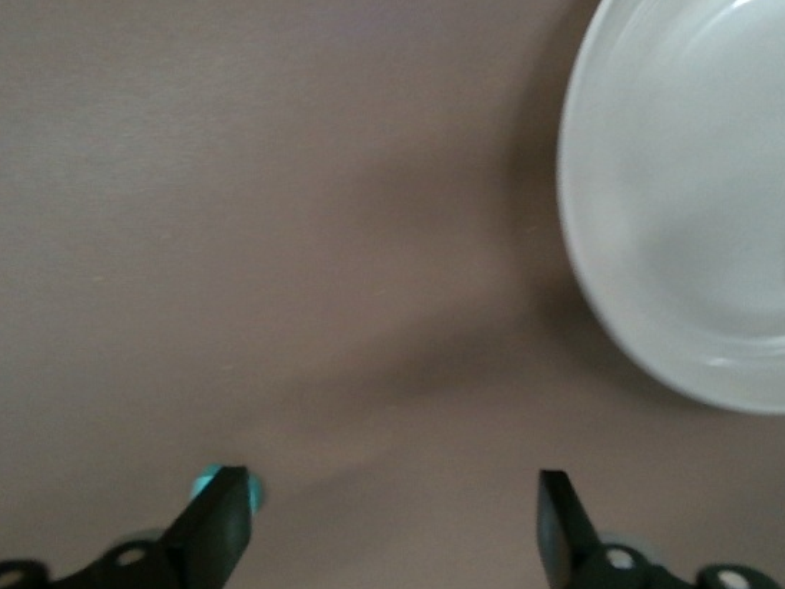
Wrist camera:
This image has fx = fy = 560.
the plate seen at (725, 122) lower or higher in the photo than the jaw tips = higher
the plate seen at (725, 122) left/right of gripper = right
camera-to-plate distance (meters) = 0.20
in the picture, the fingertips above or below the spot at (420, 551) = above
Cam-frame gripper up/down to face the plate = up
